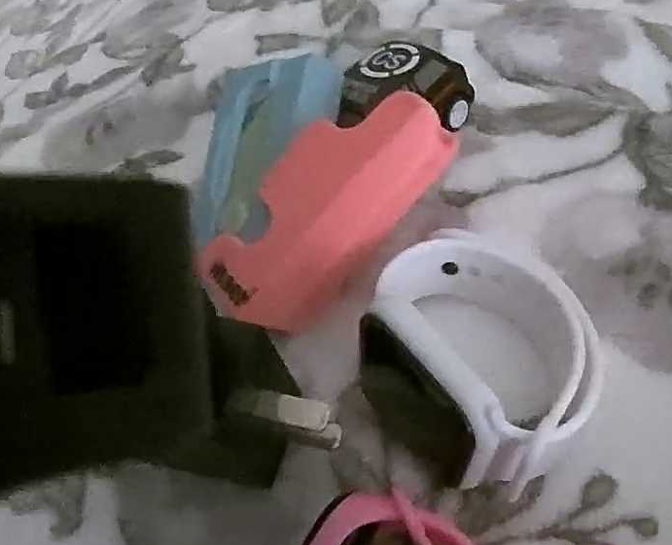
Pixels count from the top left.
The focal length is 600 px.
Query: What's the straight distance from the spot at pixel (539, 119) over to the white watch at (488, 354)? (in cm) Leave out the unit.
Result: 8.7
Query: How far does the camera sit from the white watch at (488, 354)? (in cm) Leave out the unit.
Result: 14.2
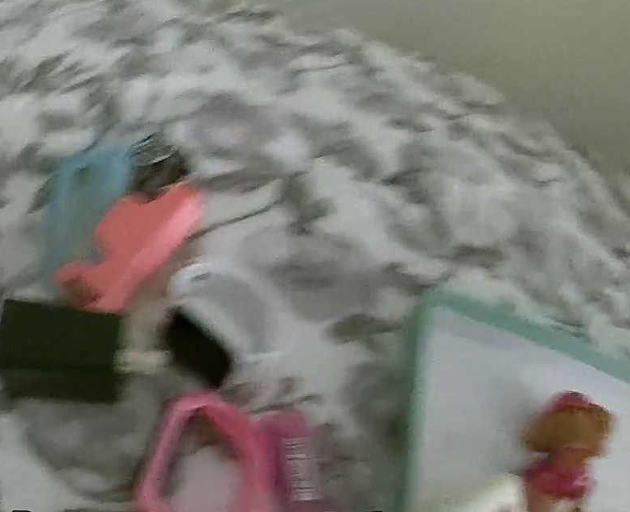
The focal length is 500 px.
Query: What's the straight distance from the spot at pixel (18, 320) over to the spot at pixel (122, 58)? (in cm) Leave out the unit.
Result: 24.4
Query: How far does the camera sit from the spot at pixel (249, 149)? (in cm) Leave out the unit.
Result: 29.3
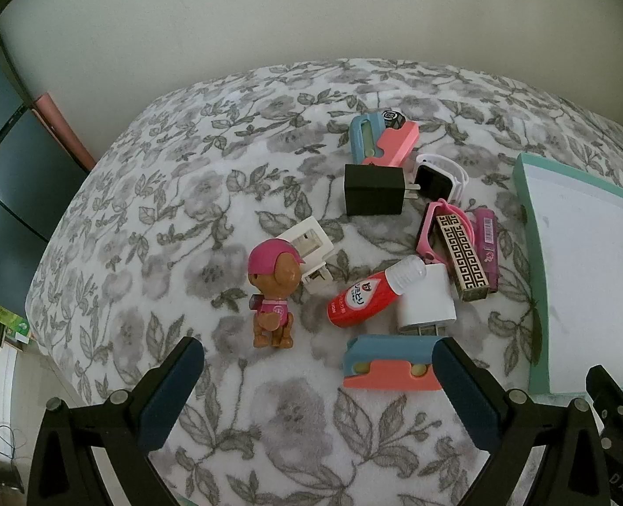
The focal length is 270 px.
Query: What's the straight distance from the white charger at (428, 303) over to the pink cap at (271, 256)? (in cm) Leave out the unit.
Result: 10.9
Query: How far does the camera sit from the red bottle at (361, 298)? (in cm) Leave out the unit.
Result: 17.5
